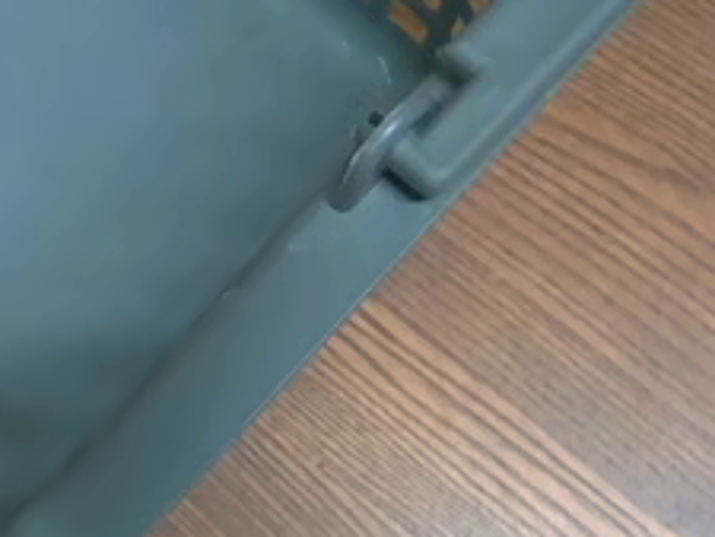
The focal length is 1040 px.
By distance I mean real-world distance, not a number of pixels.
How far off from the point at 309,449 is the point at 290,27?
17.6cm

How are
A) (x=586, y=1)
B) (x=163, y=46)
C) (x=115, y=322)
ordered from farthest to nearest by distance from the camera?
(x=163, y=46)
(x=115, y=322)
(x=586, y=1)

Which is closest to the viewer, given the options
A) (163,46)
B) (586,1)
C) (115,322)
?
(586,1)

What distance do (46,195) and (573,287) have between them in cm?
22.0

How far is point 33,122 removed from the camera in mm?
428

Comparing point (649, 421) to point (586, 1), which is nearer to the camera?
point (586, 1)

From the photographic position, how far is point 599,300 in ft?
1.465

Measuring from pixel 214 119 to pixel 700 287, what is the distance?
20.8 centimetres

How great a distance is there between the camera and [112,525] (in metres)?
0.140

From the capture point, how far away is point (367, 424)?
1.392ft

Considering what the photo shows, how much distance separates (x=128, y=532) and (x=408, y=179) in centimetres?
6.5

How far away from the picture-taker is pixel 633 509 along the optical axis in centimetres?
42.3

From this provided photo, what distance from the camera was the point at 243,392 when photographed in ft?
0.485

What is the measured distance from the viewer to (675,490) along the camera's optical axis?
1.400 ft

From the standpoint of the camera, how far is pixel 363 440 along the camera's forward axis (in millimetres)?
422

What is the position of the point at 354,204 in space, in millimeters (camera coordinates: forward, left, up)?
(157, 1, 9)

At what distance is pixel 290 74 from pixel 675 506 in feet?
0.753

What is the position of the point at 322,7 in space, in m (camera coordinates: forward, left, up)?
(0.444, 0.017, 0.108)

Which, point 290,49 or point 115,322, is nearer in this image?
point 115,322

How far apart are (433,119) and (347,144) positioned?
27.9cm

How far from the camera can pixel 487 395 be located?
1.416ft

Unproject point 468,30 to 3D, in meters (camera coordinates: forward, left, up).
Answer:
(0.160, -0.015, 0.034)
